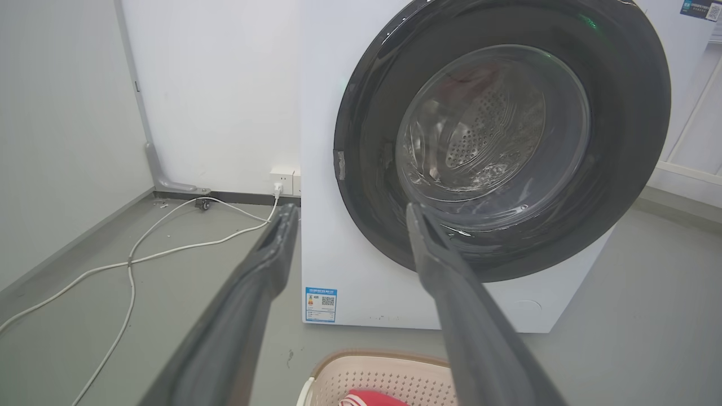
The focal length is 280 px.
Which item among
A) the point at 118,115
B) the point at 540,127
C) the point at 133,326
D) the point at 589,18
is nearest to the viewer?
the point at 589,18

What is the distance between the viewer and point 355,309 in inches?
25.21

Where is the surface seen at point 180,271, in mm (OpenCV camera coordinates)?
(-551, 239, 836)

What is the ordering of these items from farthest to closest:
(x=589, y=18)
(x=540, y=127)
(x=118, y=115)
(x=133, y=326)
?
(x=118, y=115)
(x=133, y=326)
(x=540, y=127)
(x=589, y=18)

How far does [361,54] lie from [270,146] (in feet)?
2.646

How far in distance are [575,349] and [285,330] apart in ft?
2.405

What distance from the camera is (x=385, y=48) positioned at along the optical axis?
36.3cm

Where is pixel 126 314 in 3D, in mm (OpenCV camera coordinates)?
(-599, 312, 683)

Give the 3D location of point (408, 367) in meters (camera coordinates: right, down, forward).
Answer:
(0.087, 0.310, 0.485)

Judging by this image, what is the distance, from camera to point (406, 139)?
1.517ft

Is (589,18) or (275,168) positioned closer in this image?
(589,18)

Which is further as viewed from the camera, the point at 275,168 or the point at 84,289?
the point at 275,168

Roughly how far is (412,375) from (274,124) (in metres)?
0.924

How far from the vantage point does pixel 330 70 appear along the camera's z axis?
0.395m

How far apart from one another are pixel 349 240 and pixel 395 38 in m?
0.353

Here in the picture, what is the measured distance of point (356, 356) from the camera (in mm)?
482

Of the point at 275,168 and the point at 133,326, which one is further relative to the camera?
the point at 275,168

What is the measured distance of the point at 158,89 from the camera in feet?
3.248

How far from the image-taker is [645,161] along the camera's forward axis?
1.323 ft

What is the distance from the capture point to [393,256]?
512 mm

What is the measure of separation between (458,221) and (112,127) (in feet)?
3.705

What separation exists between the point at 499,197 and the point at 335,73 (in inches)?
14.80

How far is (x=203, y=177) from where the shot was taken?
1.172 m
